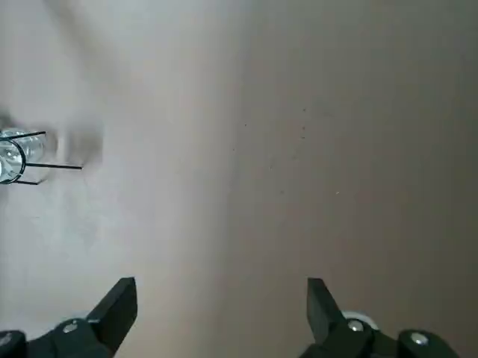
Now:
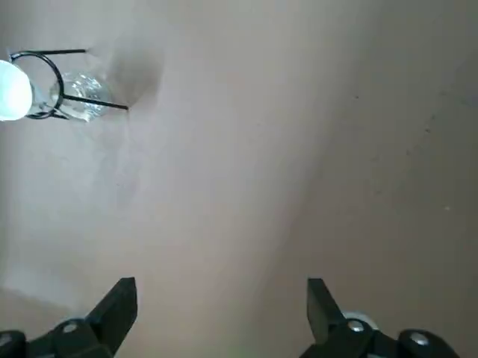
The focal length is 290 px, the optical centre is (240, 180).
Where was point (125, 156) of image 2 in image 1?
[84, 205]
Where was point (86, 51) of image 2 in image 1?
[45, 132]
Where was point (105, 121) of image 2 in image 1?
[64, 181]
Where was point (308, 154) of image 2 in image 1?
[223, 174]
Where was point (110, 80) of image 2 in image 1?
[66, 150]
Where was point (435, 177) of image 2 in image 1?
[323, 170]
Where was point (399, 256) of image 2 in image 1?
[317, 240]
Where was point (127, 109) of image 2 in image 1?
[81, 168]
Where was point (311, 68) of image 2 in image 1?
[209, 111]
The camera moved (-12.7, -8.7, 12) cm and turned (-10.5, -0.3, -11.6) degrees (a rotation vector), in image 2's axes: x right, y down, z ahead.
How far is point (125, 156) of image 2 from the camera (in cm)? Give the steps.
In image 1: (84, 205)
Lens distortion: small
Corrected for the turn = (84, 205) rotated by (10.5, 0.3, 11.6) degrees = (88, 120)
Shift in x = 88 − 125 = -37 px
Pixels from centre = 88 − 240 = -152 px
Depth = (focal length × move right − pixels from centre × move ahead) ÷ shift = (290 × (-12.7) − (-152) × 12) ÷ (-37) = (-3683 − (-1824)) ÷ (-37) = -1859 ÷ (-37) = 50.2 cm
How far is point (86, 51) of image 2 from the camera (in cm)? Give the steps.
In image 1: (45, 132)
Lens distortion: small
Corrected for the turn = (45, 132) rotated by (10.5, 0.3, 11.6) degrees = (55, 34)
Shift in x = 55 − 86 = -31 px
Pixels from centre = 55 − 240 = -185 px
Depth = (focal length × move right − pixels from centre × move ahead) ÷ shift = (290 × (-12.7) − (-185) × 12) ÷ (-31) = (-3683 − (-2220)) ÷ (-31) = -1463 ÷ (-31) = 47.2 cm
